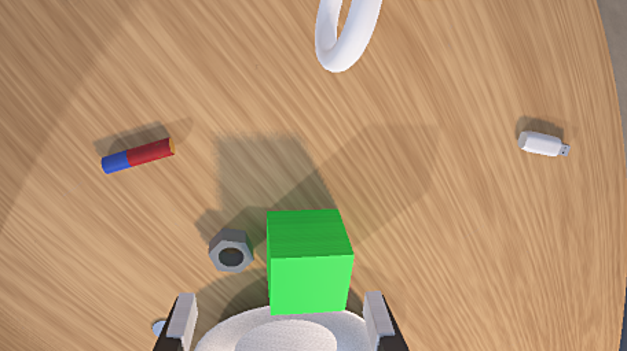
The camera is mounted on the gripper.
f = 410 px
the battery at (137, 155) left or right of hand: left
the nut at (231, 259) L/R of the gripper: left
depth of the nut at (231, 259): 10.5 inches
